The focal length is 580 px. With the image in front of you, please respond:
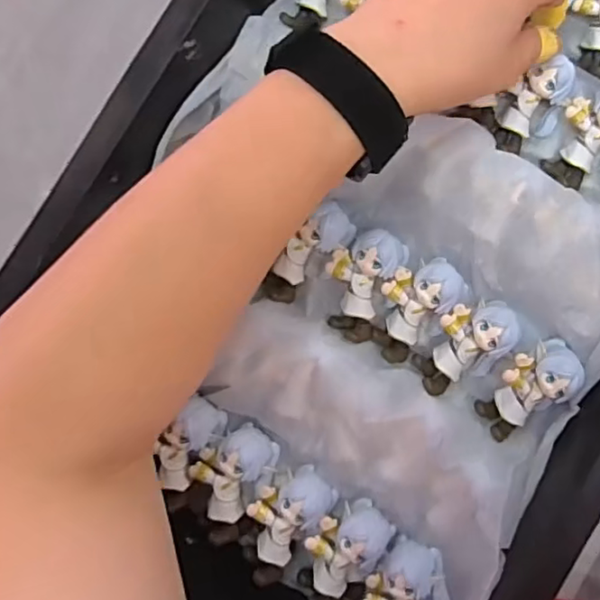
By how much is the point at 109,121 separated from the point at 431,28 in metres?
0.173

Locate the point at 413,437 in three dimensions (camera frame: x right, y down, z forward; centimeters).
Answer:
(6.4, 7.5, 32.3)

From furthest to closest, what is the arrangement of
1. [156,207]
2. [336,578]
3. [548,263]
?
[336,578] → [548,263] → [156,207]

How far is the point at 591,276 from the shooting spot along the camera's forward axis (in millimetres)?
291

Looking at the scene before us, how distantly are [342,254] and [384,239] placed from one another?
0.094 feet

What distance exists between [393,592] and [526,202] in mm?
225

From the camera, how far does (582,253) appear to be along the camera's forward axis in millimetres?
291

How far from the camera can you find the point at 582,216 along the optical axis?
0.293 metres

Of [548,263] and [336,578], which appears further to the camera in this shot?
[336,578]

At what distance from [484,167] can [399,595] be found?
239 millimetres

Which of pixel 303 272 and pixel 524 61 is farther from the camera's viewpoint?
pixel 303 272

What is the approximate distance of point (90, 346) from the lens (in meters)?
0.224

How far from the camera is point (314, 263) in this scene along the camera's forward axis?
353mm

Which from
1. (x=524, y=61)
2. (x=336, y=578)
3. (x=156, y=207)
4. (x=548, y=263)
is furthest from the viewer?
(x=336, y=578)

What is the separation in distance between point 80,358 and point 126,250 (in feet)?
0.131

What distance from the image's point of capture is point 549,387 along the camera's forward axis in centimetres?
29.8

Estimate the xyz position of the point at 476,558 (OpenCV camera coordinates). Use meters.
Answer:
(0.095, 0.136, 0.308)

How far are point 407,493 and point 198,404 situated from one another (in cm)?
12.8

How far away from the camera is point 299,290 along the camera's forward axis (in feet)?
1.158

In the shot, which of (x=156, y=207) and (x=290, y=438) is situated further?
(x=290, y=438)

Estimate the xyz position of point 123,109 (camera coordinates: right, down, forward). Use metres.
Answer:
(-0.086, -0.097, 0.311)

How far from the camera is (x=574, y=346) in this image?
30.4 cm

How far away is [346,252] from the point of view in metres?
0.334
